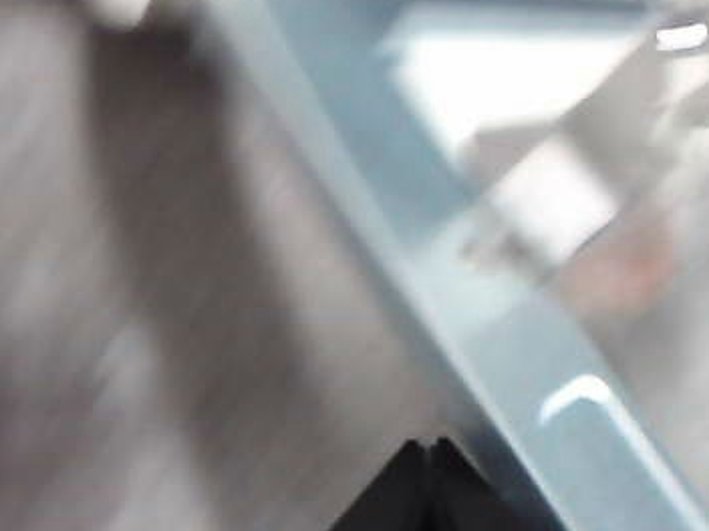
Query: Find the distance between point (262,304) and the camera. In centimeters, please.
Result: Maybe 18.7cm.
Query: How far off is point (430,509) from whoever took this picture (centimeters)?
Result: Around 10.6cm.
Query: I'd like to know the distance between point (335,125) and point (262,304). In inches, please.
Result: 1.8in or so.
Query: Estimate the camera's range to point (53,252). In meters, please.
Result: I'd say 0.156m.
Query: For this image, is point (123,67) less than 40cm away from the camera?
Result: Yes.
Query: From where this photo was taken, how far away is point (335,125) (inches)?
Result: About 6.3in.
